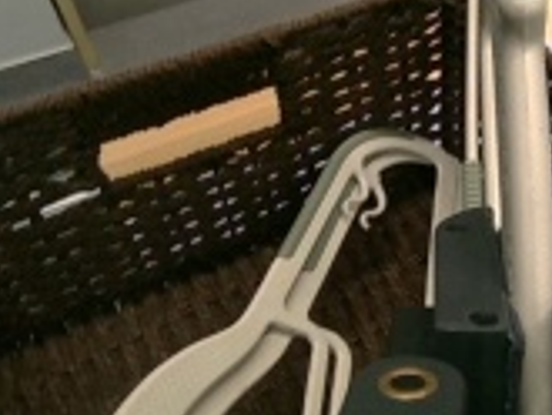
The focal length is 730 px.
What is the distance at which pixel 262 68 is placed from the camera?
32.1 centimetres

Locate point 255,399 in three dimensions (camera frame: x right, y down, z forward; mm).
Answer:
(-8, 85, 329)

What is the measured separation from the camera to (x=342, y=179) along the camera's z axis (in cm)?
33.7

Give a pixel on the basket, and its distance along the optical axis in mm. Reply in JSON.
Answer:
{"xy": [65, 169], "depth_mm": 321}

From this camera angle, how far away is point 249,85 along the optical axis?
0.323 meters

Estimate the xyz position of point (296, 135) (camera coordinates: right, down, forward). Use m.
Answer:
(0.011, -0.034, 0.354)

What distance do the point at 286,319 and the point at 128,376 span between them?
0.323 feet

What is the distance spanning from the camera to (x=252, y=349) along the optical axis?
0.895ft

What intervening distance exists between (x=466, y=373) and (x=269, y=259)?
0.991ft

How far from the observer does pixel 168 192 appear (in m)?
0.347

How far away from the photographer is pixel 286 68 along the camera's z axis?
324mm

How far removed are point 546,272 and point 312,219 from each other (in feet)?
0.776

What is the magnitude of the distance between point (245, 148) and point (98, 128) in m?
0.066

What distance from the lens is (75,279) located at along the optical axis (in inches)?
14.11

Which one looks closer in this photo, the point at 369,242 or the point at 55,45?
the point at 369,242

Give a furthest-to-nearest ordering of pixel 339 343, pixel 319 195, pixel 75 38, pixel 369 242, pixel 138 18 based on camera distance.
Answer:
pixel 138 18
pixel 75 38
pixel 369 242
pixel 319 195
pixel 339 343

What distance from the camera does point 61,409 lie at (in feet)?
1.121

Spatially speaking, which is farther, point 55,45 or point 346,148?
point 55,45
